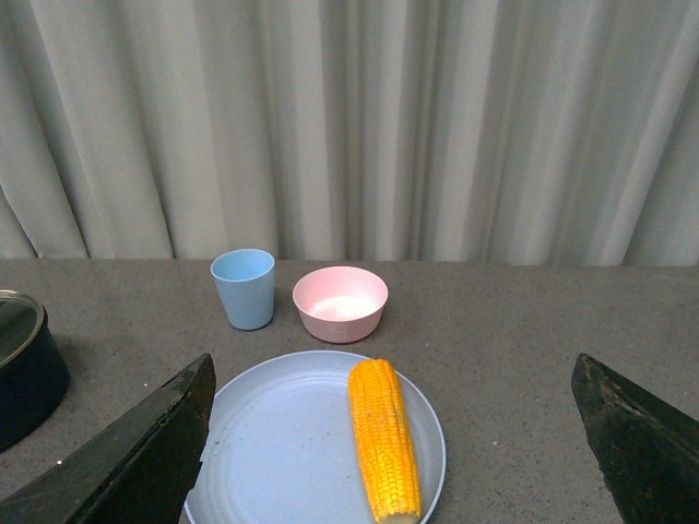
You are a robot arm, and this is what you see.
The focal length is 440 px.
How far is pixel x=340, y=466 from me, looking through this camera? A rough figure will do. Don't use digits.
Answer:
Thirty-eight centimetres
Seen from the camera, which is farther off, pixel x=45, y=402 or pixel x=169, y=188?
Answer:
Pixel x=169, y=188
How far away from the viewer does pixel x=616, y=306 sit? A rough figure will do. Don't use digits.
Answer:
Fifty-nine centimetres
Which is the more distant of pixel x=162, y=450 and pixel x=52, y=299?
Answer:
Pixel x=52, y=299
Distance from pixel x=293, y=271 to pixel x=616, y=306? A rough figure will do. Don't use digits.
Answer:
Forty-six centimetres
